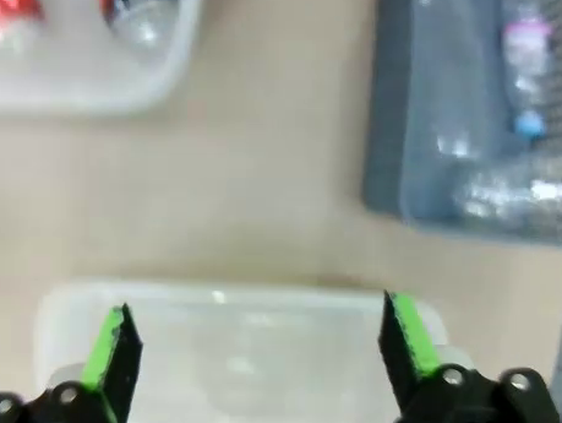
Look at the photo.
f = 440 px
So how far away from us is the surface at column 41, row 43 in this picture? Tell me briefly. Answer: The estimated depth of the surface at column 41, row 43 from the camera is 381 mm.
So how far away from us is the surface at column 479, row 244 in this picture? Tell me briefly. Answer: The estimated depth of the surface at column 479, row 244 from the camera is 448 mm.
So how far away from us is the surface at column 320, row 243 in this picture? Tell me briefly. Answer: The estimated depth of the surface at column 320, row 243 from the camera is 423 mm.
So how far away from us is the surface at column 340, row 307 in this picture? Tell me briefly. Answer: The estimated depth of the surface at column 340, row 307 from the camera is 428 mm.
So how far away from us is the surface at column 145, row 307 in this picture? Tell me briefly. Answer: The estimated depth of the surface at column 145, row 307 from the camera is 401 mm.
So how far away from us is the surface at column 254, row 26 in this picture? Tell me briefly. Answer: The estimated depth of the surface at column 254, row 26 from the camera is 410 mm.
